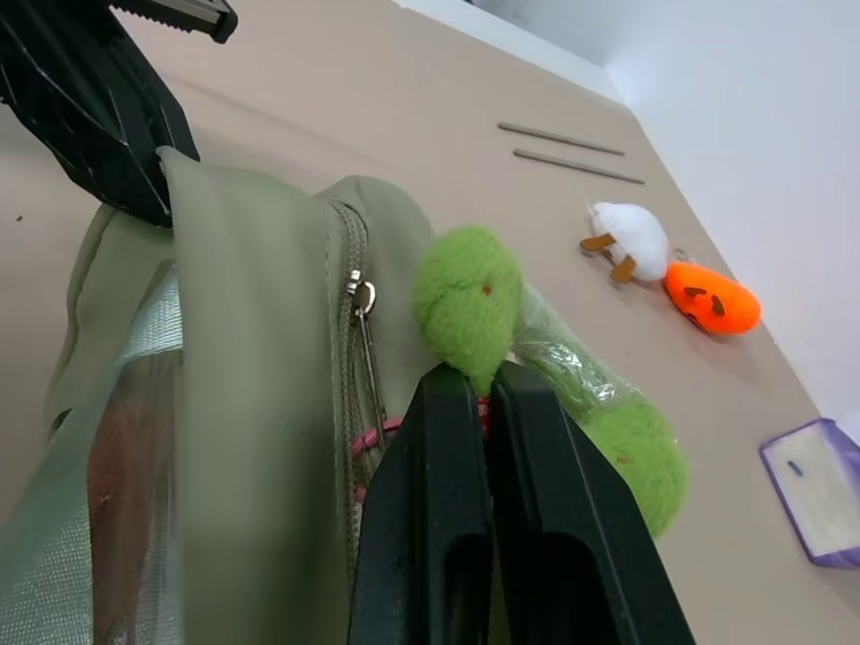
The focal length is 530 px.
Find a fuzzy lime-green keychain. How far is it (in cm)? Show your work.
Location: (470, 303)
Edge pixels: (415, 294), (518, 320)
Apparent size = √((518 - 415)² + (320 - 294)²) = 106 px
Physical size ≈ 1.9 cm
Distance from the camera = focal length × physical size / apparent size = 530 × 1.9 / 106 = 9.5 cm
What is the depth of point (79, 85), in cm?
12.4
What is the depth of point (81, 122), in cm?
12.5
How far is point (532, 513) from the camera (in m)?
0.062
